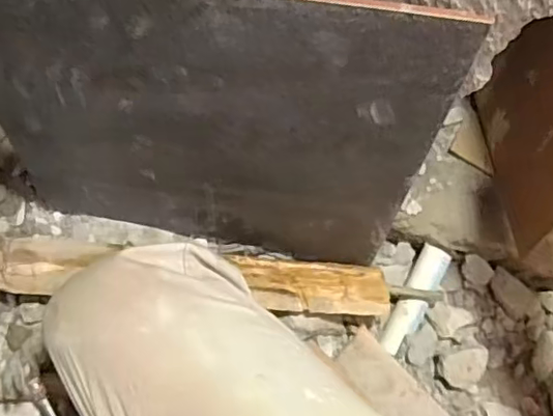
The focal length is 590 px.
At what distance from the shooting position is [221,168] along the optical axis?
0.570m

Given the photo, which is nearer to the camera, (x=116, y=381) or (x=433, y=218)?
(x=116, y=381)

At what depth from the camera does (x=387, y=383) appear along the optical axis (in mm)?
732

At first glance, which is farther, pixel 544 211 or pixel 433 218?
pixel 433 218

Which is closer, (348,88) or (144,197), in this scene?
(348,88)

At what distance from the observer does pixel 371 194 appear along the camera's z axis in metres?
0.569

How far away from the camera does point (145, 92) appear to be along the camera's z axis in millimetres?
474

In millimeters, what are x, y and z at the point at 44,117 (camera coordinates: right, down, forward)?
(-221, -85, 538)

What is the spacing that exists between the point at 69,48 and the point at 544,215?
0.483 m

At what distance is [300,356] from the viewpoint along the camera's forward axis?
1.575ft

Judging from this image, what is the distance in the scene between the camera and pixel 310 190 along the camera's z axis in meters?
0.578

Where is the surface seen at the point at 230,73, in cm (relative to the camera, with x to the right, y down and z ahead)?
(-3.5, -10.2, 43.9)

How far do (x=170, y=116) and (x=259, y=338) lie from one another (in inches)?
7.72

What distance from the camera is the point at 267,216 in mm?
651

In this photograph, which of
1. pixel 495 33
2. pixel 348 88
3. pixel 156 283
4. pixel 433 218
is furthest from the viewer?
pixel 433 218

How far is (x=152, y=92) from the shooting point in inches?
18.62

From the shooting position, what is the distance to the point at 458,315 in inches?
29.77

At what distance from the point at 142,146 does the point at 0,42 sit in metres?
0.164

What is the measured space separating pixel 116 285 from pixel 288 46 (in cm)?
23.4

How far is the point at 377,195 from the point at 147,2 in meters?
0.288

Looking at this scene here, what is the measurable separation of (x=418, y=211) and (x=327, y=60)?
0.353 meters

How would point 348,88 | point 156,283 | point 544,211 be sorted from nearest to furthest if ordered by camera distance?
point 348,88 → point 156,283 → point 544,211

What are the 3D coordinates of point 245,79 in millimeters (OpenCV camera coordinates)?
(-24, -98, 442)
